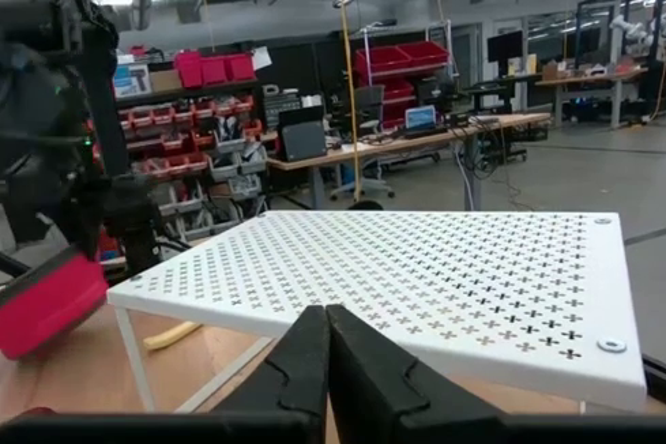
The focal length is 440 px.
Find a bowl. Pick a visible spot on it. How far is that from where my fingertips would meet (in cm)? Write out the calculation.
Where the fingertips would meet: at (322, 321), depth ≈ 10.9 cm
Bowl: at (40, 307), depth ≈ 50.6 cm
Ahead = object depth − fingertip depth = 50.6 − 10.9 = 39.7 cm
Right of the fingertips ≈ -28.9 cm
Down from the fingertips ≈ 5.2 cm
Distance = √(ahead² + right² + down²) = √(39.7² + (-28.9)² + 5.2²) = 49.4 cm
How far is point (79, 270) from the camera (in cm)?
51.5
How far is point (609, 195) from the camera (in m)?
3.33
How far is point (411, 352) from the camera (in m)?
0.21
